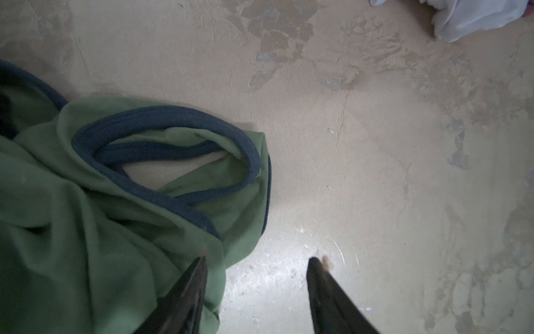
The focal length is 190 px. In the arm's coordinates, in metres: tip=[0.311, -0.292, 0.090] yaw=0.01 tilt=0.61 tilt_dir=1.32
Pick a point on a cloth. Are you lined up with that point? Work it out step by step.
Cloth: at (82, 266)
Spot straight below the gripper: (242, 237)
Offset right in the image ≈ -0.089 m
Offset up in the image ≈ 0.000 m
Image right, in the arm's axes = (cos(yaw), sin(yaw)) = (cos(0.01), sin(0.01)) = (1.000, 0.010)
Image up, in the arm's axes = (-sin(yaw), cos(yaw)) = (-0.010, 1.000)
Move = offset right · image right + offset up · image up = -0.089 · (1.000, 0.010) + 0.000 · (-0.010, 1.000) = (-0.089, -0.001) m
Target = tip + move = (0.311, -0.292) + (-0.089, -0.001) = (0.222, -0.293) m
Length of the move = √((-0.089)² + (-0.001)²) = 0.089 m
Lined up (within 0.02 m)? 0.089 ≥ 0.02, so no
